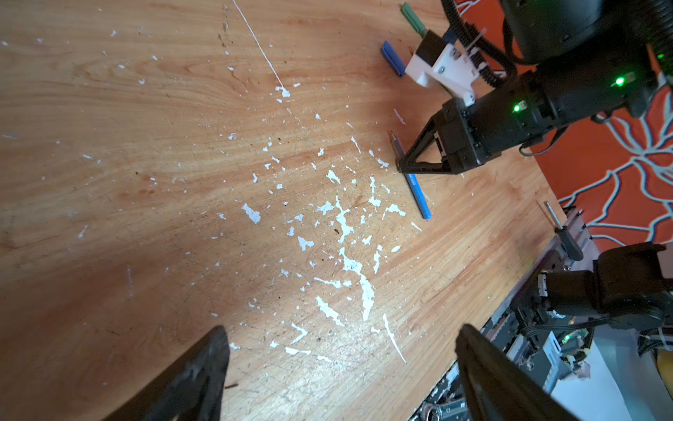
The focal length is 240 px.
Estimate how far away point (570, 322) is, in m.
0.394
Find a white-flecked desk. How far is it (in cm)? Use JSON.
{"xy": [145, 181], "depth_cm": 18.7}
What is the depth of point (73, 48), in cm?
19.0
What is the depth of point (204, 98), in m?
0.228
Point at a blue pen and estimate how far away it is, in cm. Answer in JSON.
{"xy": [419, 195], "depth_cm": 31.9}
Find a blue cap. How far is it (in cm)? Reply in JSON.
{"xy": [393, 58], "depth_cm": 37.8}
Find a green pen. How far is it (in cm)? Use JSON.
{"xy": [413, 16], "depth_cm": 45.0}
